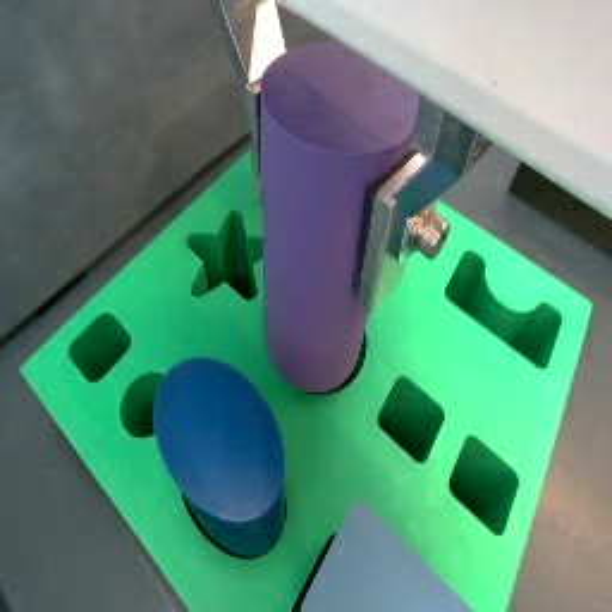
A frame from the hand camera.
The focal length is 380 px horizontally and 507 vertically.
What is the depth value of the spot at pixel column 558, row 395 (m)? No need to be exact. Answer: Approx. 0.19m
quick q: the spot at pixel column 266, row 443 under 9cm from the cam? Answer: No
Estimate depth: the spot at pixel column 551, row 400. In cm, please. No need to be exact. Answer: Approx. 19cm
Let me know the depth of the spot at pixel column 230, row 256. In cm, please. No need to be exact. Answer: Approx. 26cm
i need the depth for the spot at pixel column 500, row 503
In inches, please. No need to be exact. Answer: Approx. 7in
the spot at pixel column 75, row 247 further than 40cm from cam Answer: No
